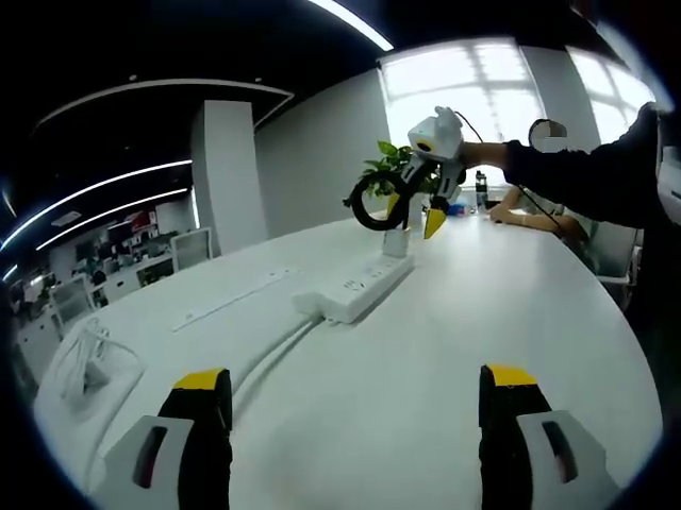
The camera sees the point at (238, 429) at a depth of 0.1m.
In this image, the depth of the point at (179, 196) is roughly 4.2m.
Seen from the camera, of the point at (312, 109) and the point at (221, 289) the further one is the point at (312, 109).
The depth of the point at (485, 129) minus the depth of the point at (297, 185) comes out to -1.5m.
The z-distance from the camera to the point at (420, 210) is 0.9m.
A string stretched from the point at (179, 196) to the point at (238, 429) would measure 6.1m.
